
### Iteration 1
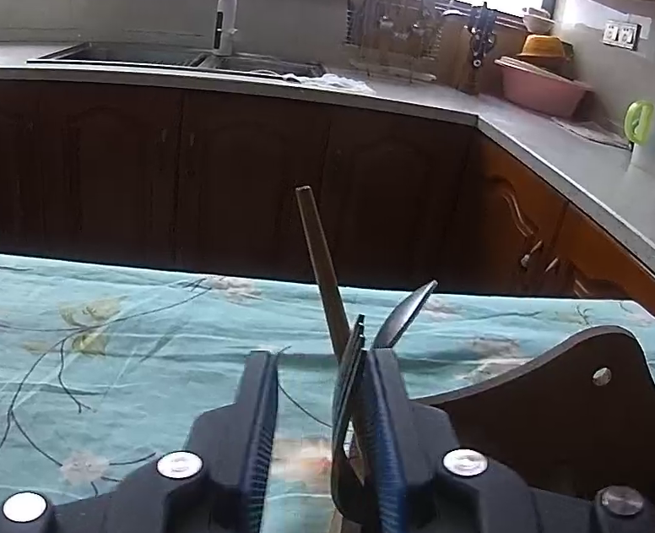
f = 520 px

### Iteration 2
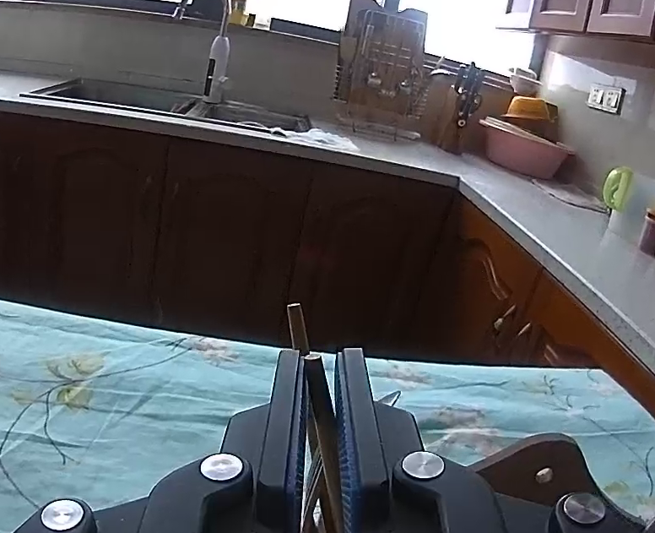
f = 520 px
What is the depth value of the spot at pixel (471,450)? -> It's about 39.5 centimeters away.
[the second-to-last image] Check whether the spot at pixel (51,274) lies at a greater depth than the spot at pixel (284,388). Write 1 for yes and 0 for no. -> 1
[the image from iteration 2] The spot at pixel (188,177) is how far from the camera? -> That's 116.1 centimeters.
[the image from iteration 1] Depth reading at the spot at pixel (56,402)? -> Approximately 29.6 centimeters.
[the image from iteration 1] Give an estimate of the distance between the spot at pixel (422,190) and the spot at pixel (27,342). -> They're about 106.9 centimeters apart.
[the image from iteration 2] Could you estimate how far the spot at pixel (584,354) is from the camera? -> Maybe 80.5 centimeters.
